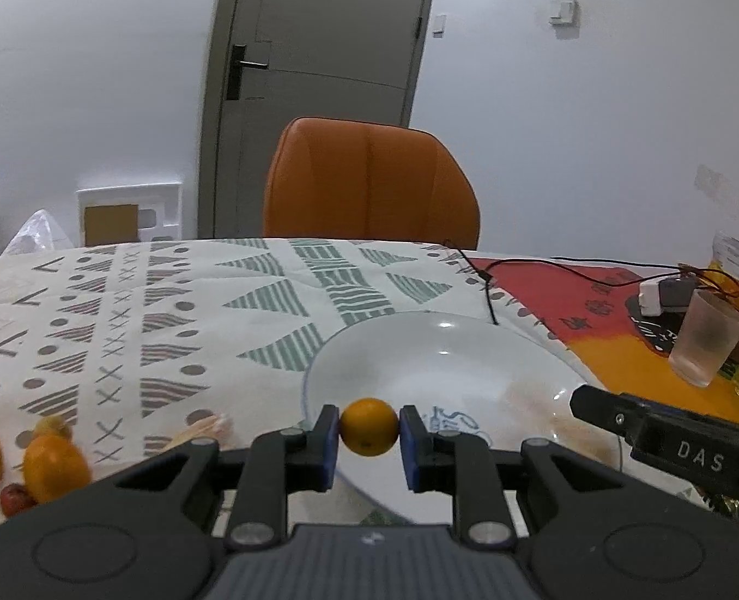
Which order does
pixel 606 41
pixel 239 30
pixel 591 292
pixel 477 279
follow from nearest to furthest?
pixel 477 279 < pixel 591 292 < pixel 606 41 < pixel 239 30

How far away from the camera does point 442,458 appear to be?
0.327ft

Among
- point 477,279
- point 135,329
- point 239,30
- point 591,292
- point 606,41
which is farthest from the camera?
point 239,30

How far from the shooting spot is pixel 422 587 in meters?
0.046

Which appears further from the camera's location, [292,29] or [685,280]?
[292,29]

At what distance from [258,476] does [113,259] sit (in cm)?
44.2

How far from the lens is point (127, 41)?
112.2 centimetres

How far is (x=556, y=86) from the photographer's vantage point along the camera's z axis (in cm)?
93.7

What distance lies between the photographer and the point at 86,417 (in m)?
0.209

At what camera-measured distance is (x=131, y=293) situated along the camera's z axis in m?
0.347

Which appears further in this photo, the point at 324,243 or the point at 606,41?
the point at 606,41

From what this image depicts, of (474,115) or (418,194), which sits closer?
(418,194)

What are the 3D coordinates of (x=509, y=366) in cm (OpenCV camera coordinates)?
(11.1, 5.2, 30.5)

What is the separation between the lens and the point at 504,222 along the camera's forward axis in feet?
3.989

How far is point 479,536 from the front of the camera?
0.057 m

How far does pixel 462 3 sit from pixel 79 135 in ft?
5.268

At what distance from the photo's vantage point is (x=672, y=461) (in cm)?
11.1

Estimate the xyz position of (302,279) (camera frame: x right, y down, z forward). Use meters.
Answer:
(-0.070, -0.021, 0.422)

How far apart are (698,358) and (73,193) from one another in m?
1.954

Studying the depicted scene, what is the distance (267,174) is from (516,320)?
1.450m

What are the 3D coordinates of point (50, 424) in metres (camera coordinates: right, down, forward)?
(-0.188, 0.070, 0.175)

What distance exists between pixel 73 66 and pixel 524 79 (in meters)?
1.649

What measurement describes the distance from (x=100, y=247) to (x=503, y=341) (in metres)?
0.478
